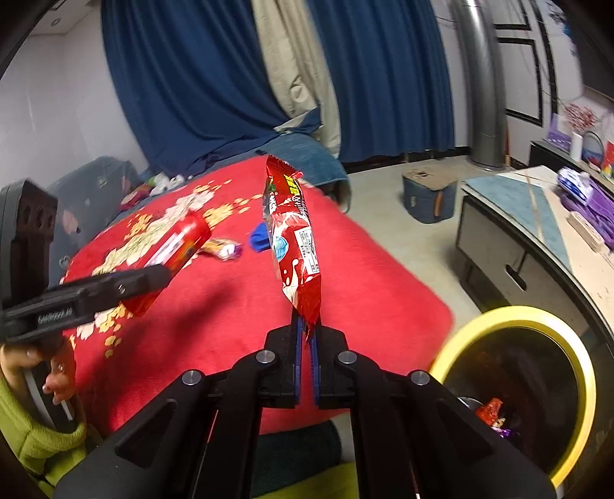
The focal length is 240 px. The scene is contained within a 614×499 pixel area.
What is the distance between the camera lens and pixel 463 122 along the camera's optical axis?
162.7cm

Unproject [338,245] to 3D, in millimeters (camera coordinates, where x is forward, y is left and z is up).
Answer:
(280, -39, 8)

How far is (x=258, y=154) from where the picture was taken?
122.9 cm

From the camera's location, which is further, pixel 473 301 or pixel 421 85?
pixel 421 85

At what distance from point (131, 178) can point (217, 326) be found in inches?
78.26

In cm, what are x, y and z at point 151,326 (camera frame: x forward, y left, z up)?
(23.2, 18.7, -9.1)

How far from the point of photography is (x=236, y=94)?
1.39m

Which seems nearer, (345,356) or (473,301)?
(345,356)

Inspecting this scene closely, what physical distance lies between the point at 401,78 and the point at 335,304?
6.583 feet

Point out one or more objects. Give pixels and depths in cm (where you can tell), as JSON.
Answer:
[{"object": "yellow-rimmed bin", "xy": [568, 338]}, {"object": "red snack packet", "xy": [293, 246], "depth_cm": 12.0}]

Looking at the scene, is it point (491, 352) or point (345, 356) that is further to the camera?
point (491, 352)

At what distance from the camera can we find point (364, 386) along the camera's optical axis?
63mm

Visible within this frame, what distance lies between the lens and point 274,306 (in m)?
0.23

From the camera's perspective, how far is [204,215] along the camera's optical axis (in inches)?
17.79

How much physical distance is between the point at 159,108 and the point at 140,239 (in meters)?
1.49

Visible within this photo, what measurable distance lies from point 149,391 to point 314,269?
0.692ft

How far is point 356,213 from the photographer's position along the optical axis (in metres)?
1.42

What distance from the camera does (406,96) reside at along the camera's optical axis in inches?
58.54
